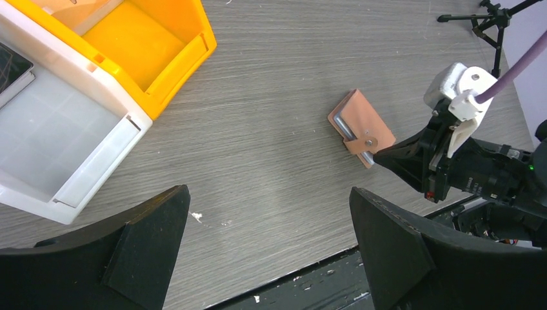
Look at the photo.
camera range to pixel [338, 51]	0.45 m
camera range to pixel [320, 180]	0.39 m
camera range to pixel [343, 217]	0.40 m
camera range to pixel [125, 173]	0.29 m
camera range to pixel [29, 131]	0.26 m
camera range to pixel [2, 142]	0.25 m
